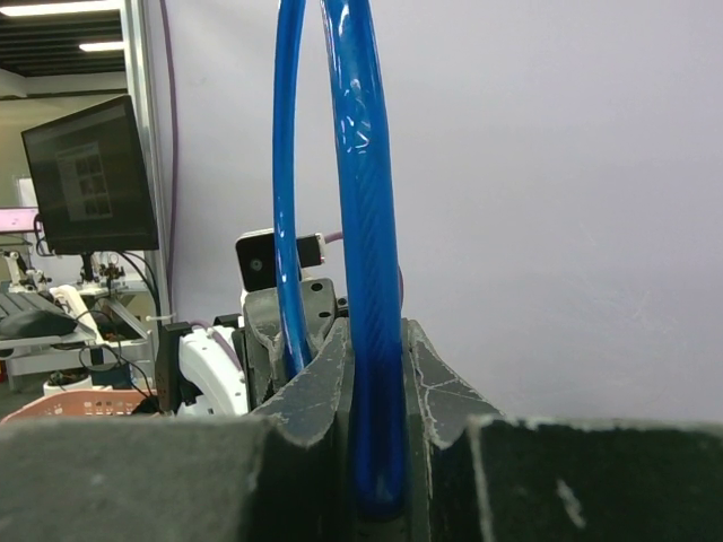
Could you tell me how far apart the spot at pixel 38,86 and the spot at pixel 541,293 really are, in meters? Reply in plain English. Looks like 4.868 metres.
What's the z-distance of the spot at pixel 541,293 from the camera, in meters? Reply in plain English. 0.757 metres or so.
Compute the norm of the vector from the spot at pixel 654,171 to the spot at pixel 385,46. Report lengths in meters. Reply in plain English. approx 0.447 metres
